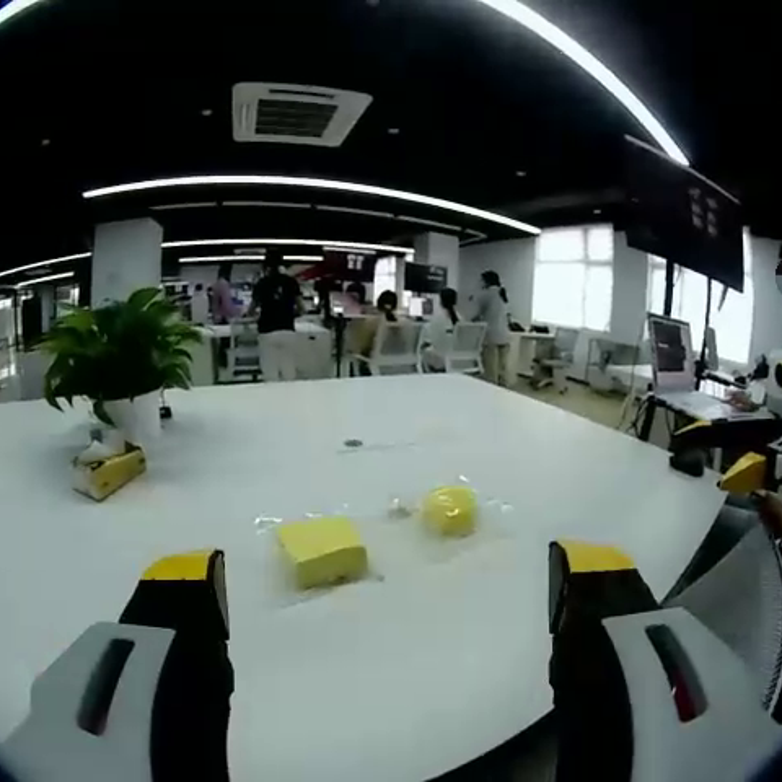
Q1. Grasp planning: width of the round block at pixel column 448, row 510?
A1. 7.3 cm.

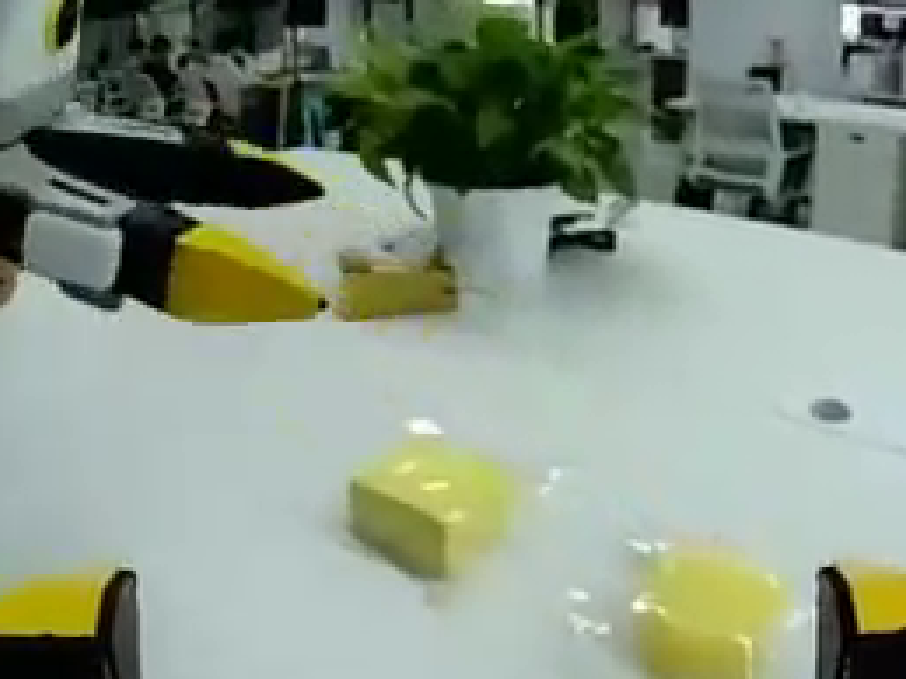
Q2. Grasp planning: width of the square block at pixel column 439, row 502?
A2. 9.5 cm.

